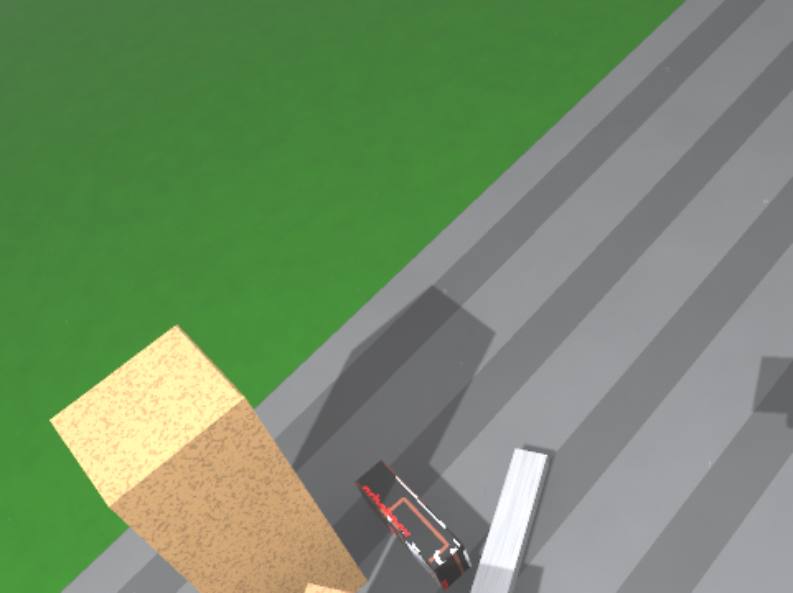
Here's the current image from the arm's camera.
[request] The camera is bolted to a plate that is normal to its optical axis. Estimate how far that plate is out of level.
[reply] 41 degrees.
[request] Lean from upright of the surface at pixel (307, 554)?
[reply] 0 degrees.
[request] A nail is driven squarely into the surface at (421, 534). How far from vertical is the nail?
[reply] 0 degrees.
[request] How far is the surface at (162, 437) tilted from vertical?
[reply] 90 degrees.
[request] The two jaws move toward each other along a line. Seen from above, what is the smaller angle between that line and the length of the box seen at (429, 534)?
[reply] 50 degrees.
